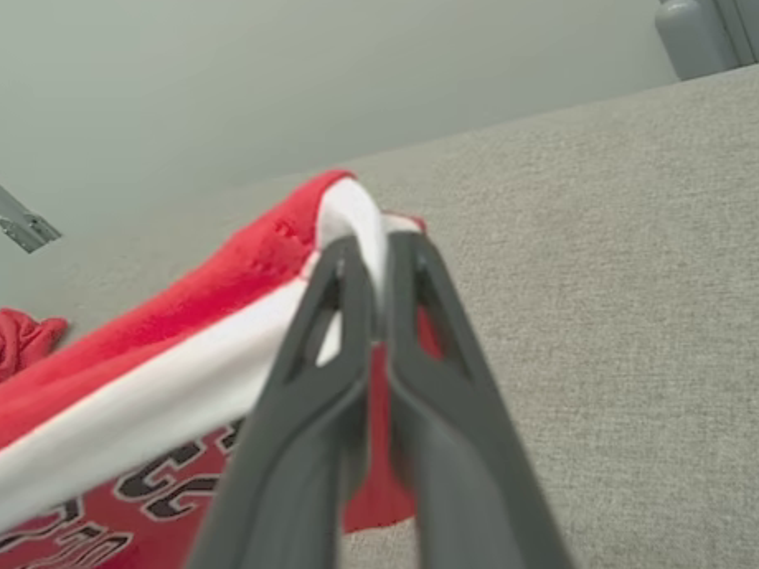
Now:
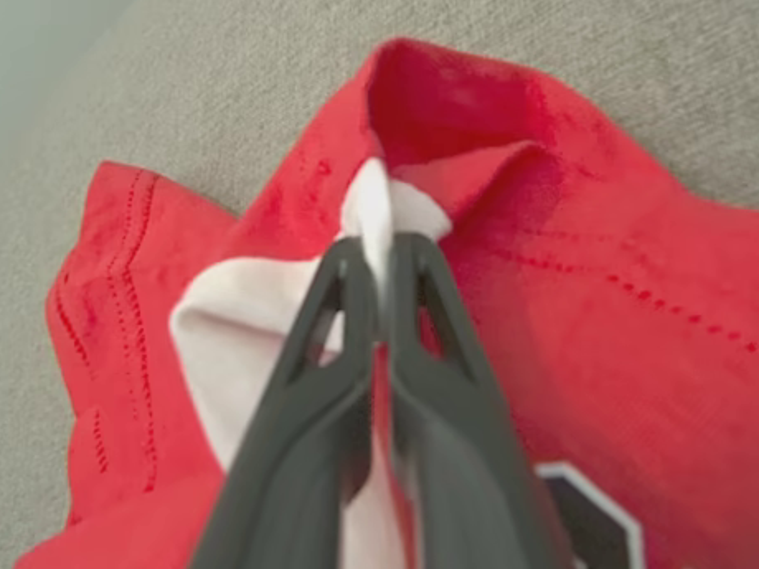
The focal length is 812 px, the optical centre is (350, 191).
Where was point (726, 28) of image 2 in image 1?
[756, 548]
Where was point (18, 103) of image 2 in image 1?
[150, 152]
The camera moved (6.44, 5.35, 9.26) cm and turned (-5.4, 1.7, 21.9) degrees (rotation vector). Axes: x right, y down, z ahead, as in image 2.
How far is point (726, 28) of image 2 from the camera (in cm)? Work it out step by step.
In image 1: (756, 548)
Lens distortion: small
Without the rotation = (756, 548) rotated by (5.4, -1.7, -21.9) degrees = (801, 294)
Parallax in y = 294 - 28 = 266 px
Pixels from centre = 294 - 191 = 103 px
Depth = (focal length · move down - pixels from centre · move ahead) / parallax = (812 · 5.35 - 103 · 9.26) / 266 = (4344.2 - 953.78) / 266 = 3390.42 / 266 = 12.7 cm
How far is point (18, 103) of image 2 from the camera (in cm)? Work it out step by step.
In image 1: (150, 152)
Lens distortion: small
Without the rotation = (150, 152) rotated by (5.4, -1.7, -21.9) degrees = (109, 159)
Parallax in x = 109 - 18 = 91 px
Pixels from centre = 109 - 350 = -241 px
Depth = (focal length · move right - pixels from centre · move ahead) / parallax = (812 · 6.44 - (-241) · 9.26) / 91 = (5229.28 - (-2231.66)) / 91 = 7460.94 / 91 = 82.0 cm
